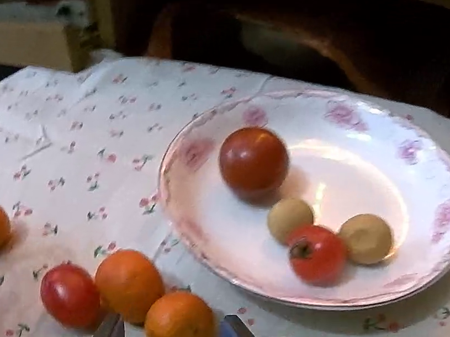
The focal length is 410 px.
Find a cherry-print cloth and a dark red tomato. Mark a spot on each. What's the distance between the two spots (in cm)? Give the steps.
Cherry-print cloth: at (70, 145), depth ≈ 32.0 cm
Dark red tomato: at (253, 164), depth ≈ 22.5 cm
Offset in the image plane ≈ 13.1 cm
Depth offset = 32.0 - 22.5 = 9.5 cm
Straight-line distance = √(offset in the image plane² + depth offset²) = √(13.1² + 9.5²) = 16.2 cm
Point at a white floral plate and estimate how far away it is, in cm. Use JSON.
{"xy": [442, 190], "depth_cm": 20.8}
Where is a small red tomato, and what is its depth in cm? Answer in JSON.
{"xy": [316, 253], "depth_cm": 18.3}
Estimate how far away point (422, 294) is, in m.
0.192
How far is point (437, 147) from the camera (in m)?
0.221
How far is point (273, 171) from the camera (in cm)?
22.6
